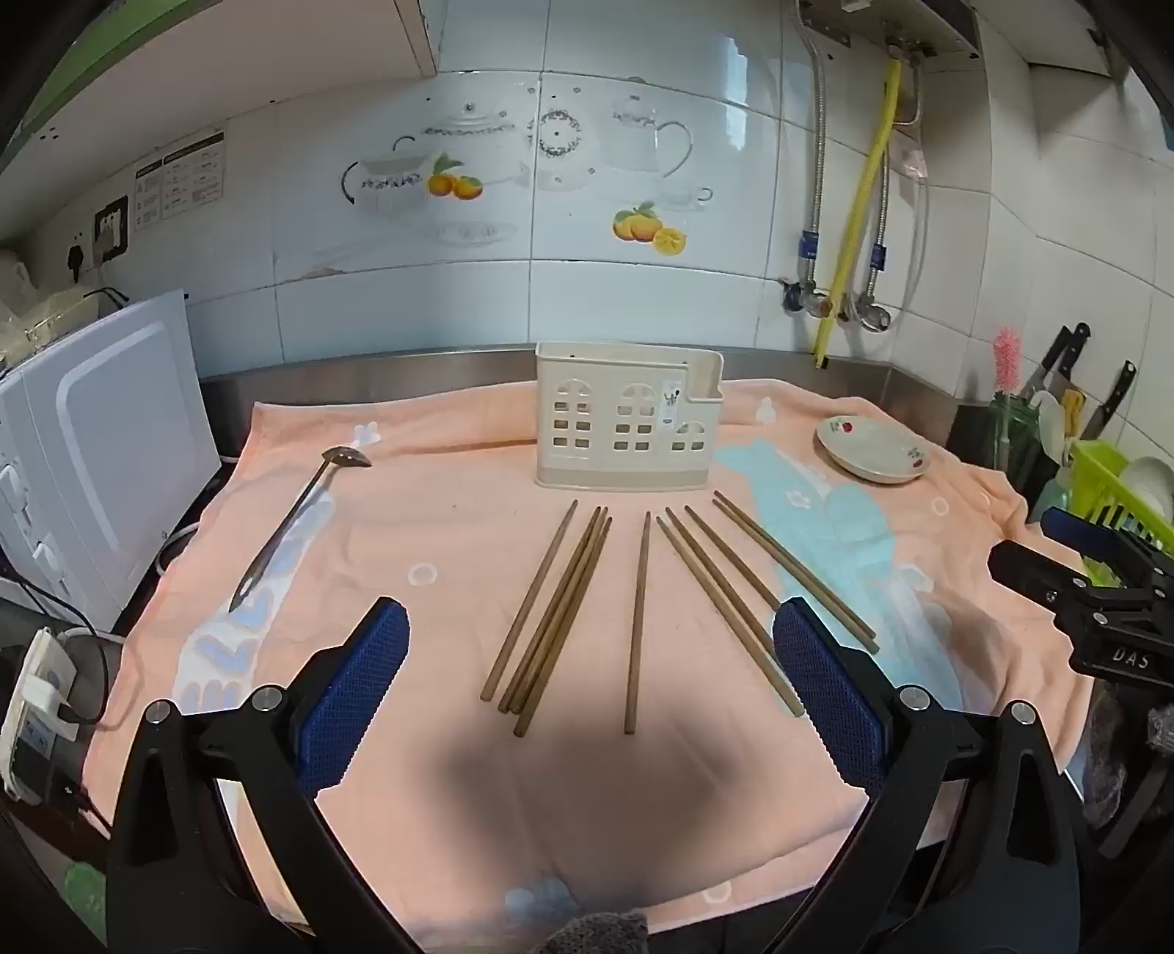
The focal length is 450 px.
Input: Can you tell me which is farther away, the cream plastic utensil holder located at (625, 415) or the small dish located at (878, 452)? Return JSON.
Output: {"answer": "small dish"}
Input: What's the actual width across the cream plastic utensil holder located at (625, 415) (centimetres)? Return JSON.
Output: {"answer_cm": 18.7}
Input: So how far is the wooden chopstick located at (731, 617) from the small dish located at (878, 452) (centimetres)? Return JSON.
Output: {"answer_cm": 44.1}
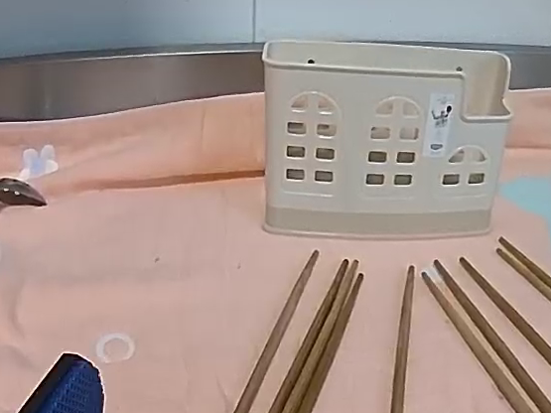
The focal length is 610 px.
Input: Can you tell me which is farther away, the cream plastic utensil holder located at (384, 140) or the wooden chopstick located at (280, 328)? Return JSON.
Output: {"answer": "cream plastic utensil holder"}
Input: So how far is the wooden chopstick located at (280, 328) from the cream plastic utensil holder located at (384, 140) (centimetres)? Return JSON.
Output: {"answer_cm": 16.1}
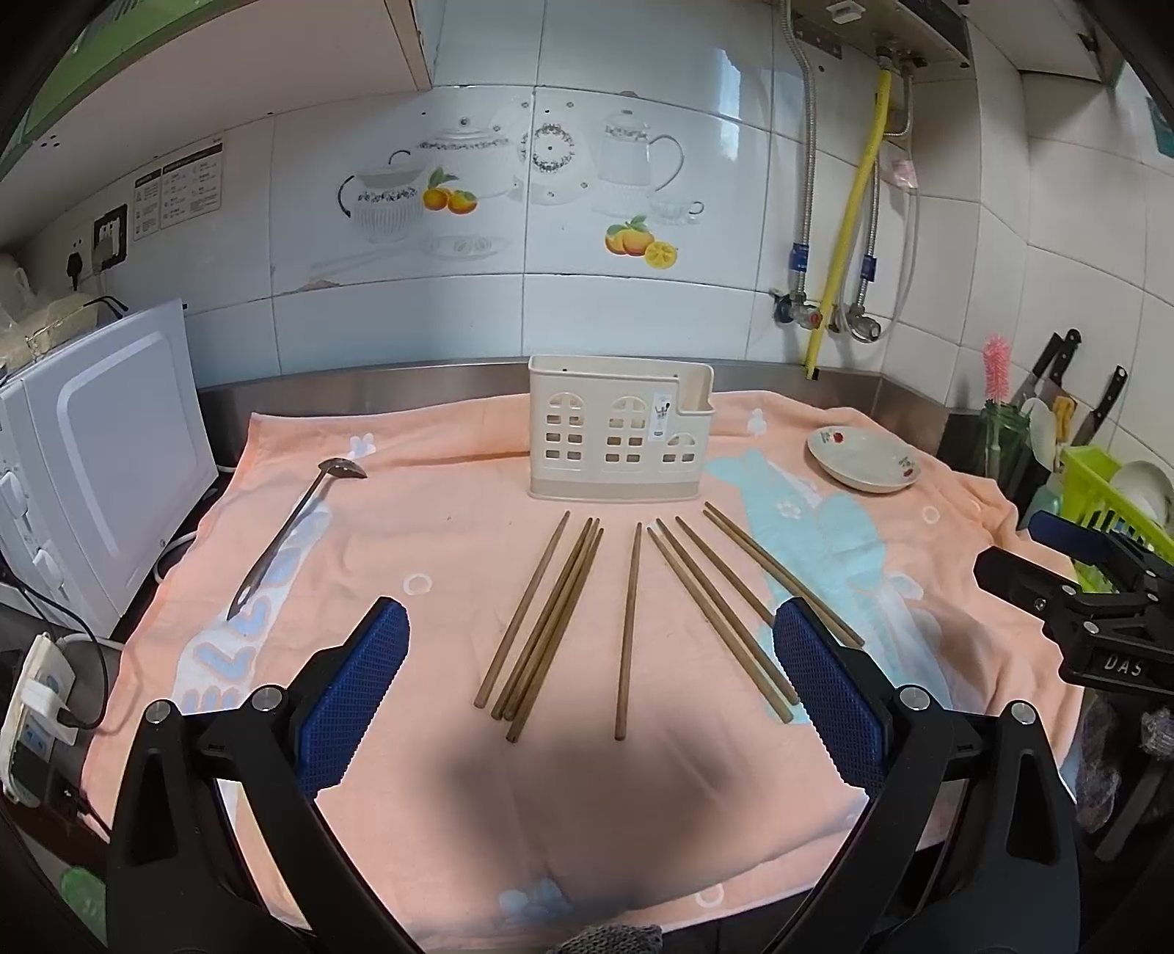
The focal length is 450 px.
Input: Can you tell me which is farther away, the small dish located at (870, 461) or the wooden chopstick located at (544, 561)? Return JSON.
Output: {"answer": "small dish"}
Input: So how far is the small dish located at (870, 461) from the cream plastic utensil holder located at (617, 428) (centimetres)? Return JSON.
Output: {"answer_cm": 42.9}
